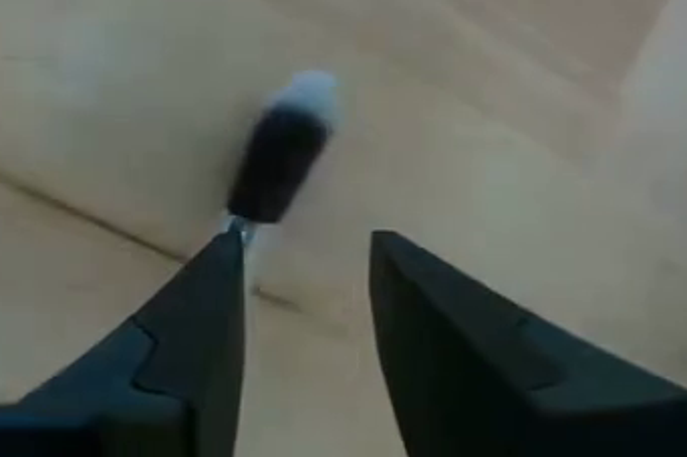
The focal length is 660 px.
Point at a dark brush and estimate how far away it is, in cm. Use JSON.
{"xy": [281, 160], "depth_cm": 12.3}
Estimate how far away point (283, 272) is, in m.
0.132
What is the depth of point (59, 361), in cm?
13.0
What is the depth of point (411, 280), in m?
0.085
